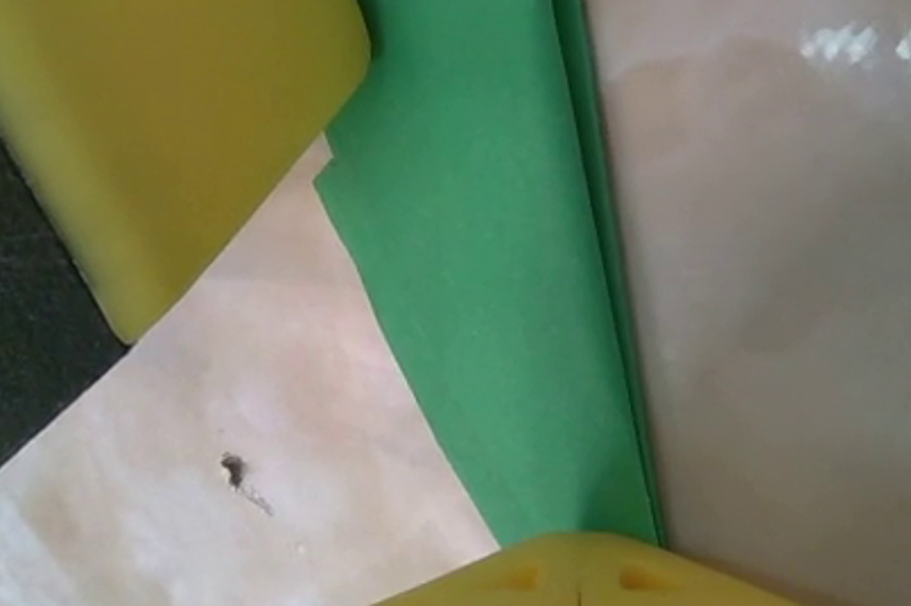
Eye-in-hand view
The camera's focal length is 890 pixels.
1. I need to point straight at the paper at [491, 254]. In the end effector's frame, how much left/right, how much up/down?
0.4 inches left, then 1.3 inches up
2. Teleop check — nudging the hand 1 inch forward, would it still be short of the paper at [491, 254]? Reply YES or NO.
NO
